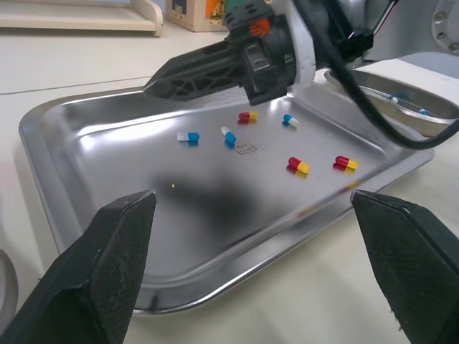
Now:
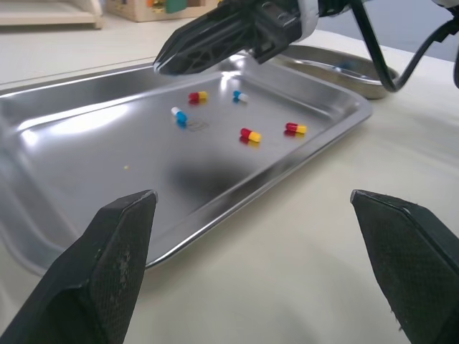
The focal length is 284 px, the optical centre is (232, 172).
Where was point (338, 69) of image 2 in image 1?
[395, 100]
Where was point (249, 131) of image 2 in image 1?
[298, 161]
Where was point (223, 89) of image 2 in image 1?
[273, 111]
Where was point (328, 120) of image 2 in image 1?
[381, 156]
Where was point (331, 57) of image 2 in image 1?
[388, 86]
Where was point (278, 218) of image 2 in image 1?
[323, 264]
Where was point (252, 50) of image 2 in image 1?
moved
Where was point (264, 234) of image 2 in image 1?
[306, 280]
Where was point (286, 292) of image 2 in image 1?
out of view
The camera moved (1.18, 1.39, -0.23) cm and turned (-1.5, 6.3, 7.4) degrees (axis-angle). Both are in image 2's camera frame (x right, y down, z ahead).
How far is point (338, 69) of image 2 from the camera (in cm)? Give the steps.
Match in image 1: (395, 100)
Lens distortion: small
Without the rotation = (395, 100) rotated by (1.5, -6.3, -7.4) degrees = (347, 78)
Parallax in x = 347 - 338 = 9 px, too small to triangulate
Depth ≈ 40.6 cm
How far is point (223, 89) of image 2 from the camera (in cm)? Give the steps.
Match in image 1: (273, 111)
Lens distortion: small
Without the rotation = (273, 111) rotated by (1.5, -6.3, -7.4) degrees = (233, 101)
Parallax in y = 101 - 89 = 12 px
Pixels from centre = 101 - 172 = -71 px
Depth = (focal length × move down - pixels from centre × move ahead) / parallax = (284 × 1.39 - (-71) × (-0.23)) / 12 = (394.76 - 16.33) / 12 = 378.43 / 12 = 31.5 cm
